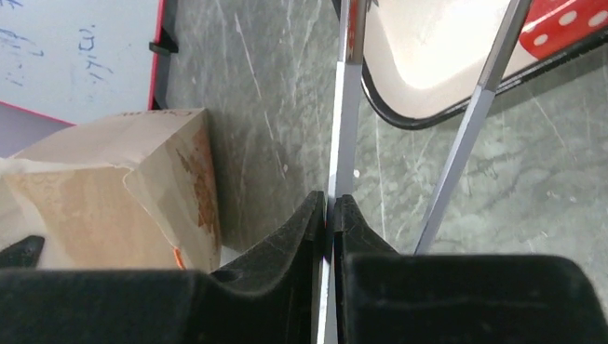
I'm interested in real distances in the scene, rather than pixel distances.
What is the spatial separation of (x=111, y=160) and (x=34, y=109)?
51.0 centimetres

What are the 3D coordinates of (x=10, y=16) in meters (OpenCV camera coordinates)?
(-0.415, -0.223, 0.607)

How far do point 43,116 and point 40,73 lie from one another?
15.3cm

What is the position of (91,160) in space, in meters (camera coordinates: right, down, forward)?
(-0.179, -0.011, 0.362)

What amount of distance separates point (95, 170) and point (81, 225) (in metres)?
0.057

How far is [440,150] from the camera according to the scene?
235 millimetres

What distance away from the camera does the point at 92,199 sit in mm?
383

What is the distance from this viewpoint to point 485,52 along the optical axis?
7.55 inches

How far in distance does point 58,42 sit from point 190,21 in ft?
0.756

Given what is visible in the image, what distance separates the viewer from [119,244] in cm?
41.2

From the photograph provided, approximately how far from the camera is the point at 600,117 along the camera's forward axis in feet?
0.516

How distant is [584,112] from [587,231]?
2.13 inches

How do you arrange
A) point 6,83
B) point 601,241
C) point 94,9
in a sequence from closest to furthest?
point 601,241, point 94,9, point 6,83

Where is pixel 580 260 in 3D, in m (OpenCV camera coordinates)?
(0.129, 0.042, 0.177)

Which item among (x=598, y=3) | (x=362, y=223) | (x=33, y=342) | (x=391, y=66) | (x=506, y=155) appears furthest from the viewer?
(x=391, y=66)

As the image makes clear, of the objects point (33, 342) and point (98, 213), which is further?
point (98, 213)

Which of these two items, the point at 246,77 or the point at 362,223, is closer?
the point at 362,223

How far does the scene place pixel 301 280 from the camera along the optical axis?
8.3cm

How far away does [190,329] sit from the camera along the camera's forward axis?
36 millimetres

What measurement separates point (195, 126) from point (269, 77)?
0.144 m

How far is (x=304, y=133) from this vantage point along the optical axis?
36.3 cm

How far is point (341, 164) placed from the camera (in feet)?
0.447

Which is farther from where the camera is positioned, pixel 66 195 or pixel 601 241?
pixel 66 195
